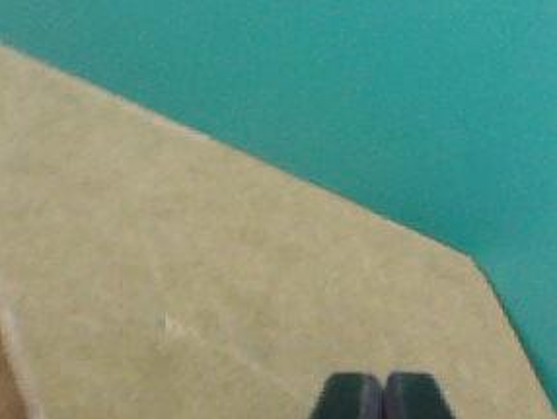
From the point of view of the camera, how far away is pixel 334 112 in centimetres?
31.2

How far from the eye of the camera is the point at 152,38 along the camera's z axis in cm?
36.0

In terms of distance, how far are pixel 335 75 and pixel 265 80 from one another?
1.12 inches

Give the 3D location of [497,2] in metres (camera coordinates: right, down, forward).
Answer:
(0.065, -0.062, 0.281)

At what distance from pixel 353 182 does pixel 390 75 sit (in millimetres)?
36

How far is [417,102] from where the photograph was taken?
295 mm

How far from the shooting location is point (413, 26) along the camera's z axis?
0.974 ft

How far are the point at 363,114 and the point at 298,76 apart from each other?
0.095 ft

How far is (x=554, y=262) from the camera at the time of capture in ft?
0.871

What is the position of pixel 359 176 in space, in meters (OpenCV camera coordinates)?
(0.026, -0.011, 0.305)

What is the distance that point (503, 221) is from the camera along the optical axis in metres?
0.275

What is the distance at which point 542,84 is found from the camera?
0.888 feet

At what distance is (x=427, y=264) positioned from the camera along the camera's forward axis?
0.246 m

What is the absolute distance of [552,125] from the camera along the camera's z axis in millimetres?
268

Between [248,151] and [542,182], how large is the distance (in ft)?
0.351

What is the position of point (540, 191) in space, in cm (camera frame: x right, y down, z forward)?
(7.5, -0.5, 26.9)

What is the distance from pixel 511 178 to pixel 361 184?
0.167 feet
